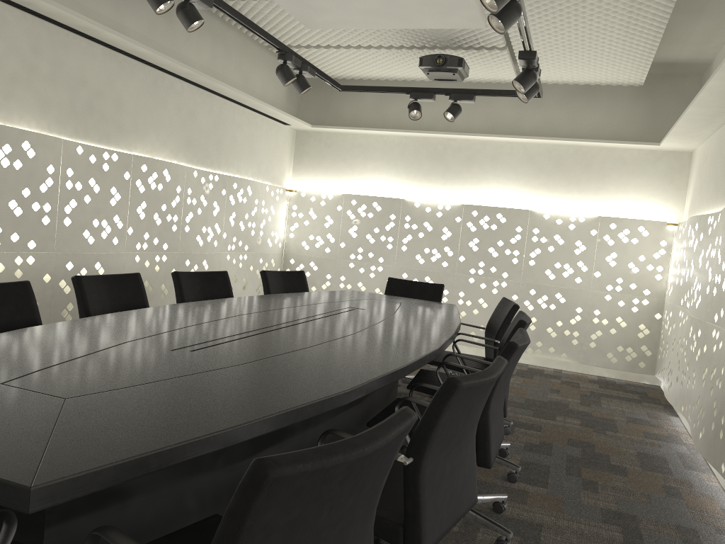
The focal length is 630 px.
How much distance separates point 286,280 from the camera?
414 centimetres

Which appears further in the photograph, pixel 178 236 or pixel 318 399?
pixel 178 236

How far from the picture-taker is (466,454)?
1717 mm

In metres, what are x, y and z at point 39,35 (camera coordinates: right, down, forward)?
(-1.75, -1.28, 3.40)

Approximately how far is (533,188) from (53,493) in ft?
17.5

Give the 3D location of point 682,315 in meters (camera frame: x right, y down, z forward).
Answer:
(2.31, 0.31, 4.53)

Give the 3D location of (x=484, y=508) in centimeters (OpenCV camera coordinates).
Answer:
(50, 96, 256)

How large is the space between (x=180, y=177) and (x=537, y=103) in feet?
10.6

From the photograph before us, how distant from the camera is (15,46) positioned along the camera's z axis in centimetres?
328

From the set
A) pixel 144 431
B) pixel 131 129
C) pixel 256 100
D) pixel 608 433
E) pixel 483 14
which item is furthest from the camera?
pixel 256 100

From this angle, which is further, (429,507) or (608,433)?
(608,433)

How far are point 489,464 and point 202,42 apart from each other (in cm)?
395

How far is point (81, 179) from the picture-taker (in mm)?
3747

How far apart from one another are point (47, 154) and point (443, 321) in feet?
7.71

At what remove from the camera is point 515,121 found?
5780 mm

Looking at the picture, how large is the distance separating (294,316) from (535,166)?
3.67 meters

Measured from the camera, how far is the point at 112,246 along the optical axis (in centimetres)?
403

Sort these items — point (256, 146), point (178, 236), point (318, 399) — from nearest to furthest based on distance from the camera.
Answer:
point (318, 399) < point (178, 236) < point (256, 146)

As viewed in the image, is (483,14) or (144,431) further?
(483,14)

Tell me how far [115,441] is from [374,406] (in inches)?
68.5

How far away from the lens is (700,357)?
3640 mm

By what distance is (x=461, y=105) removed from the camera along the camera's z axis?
594 cm

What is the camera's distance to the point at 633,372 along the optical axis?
5373 millimetres
